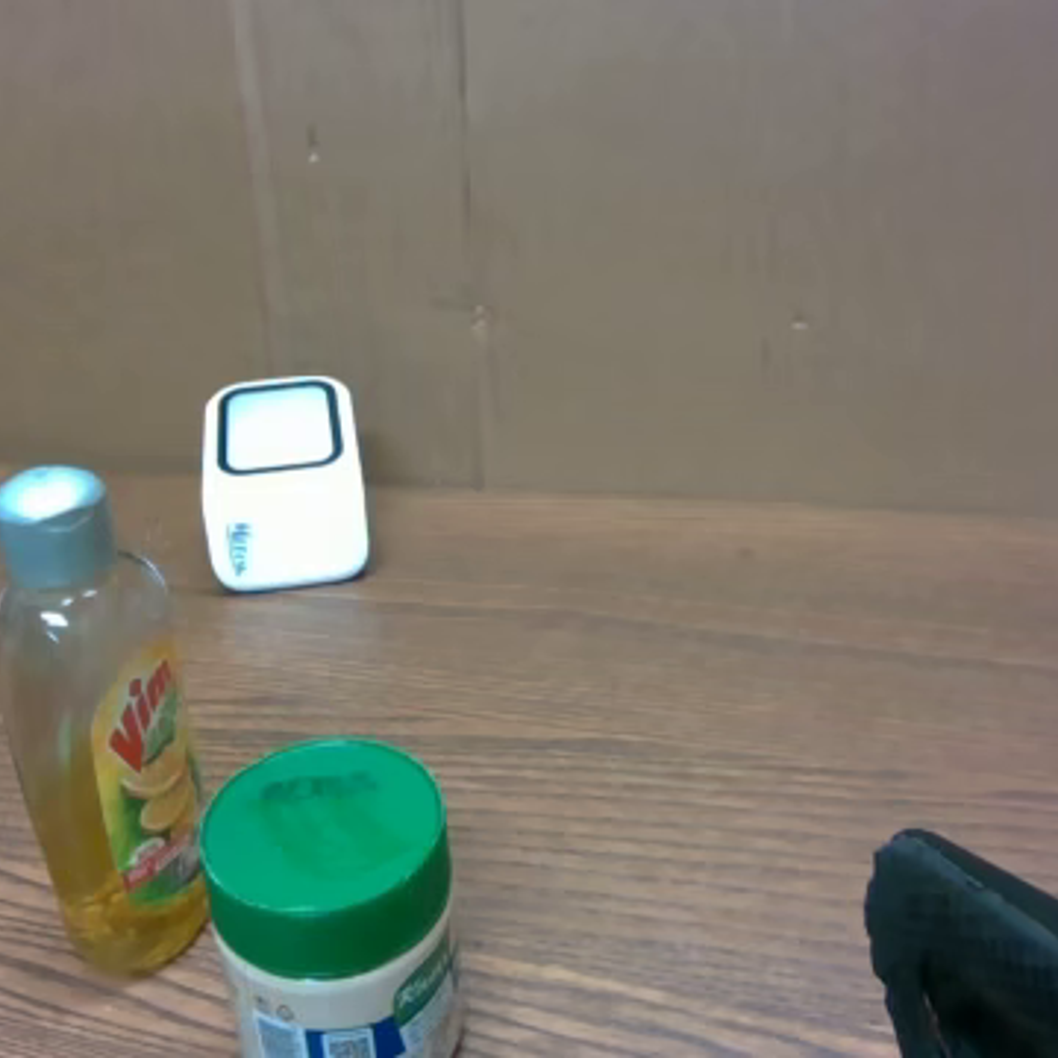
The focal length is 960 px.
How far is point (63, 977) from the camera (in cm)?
31.3
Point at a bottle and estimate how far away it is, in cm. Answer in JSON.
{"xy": [86, 674], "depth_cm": 27.1}
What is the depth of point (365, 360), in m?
0.65
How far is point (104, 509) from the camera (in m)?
0.28
